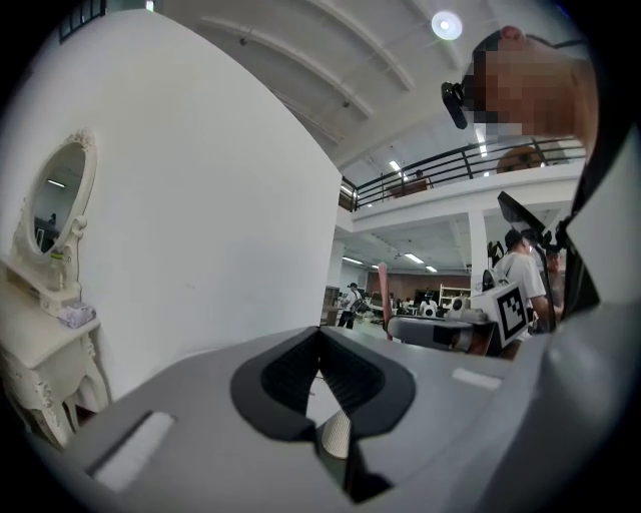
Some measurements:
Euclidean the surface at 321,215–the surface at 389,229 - 2.241 metres
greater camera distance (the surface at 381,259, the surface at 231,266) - the surface at 381,259
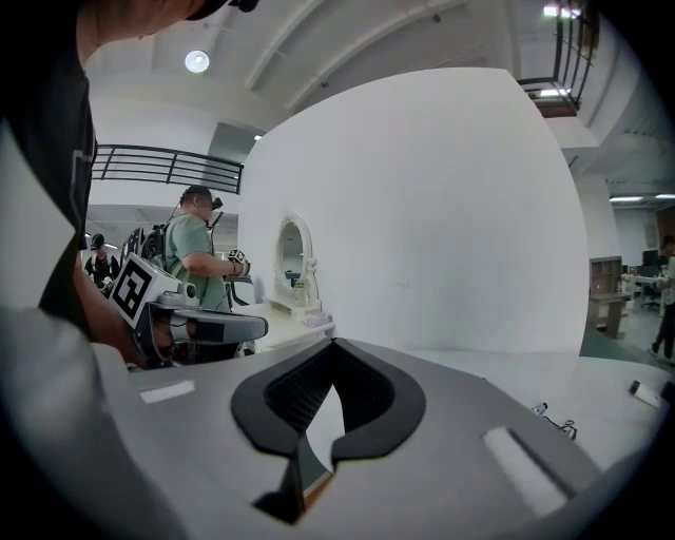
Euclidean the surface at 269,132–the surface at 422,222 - 2.758 metres
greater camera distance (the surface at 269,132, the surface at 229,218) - the surface at 229,218
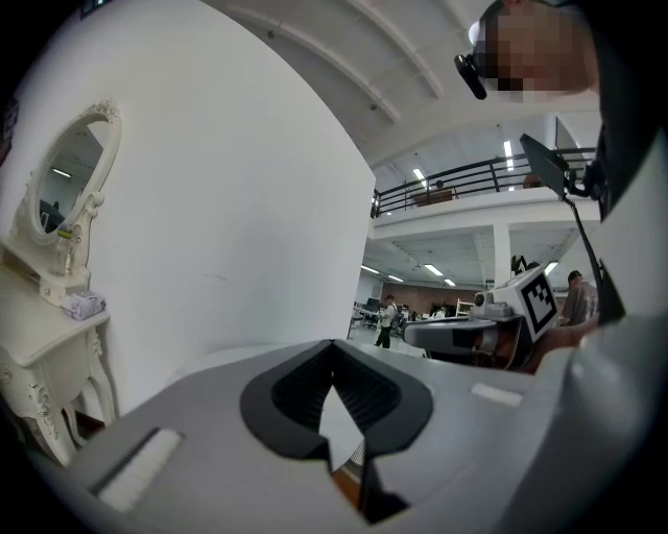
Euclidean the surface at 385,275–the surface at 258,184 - 5.512 metres
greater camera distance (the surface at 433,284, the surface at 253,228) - the surface at 433,284
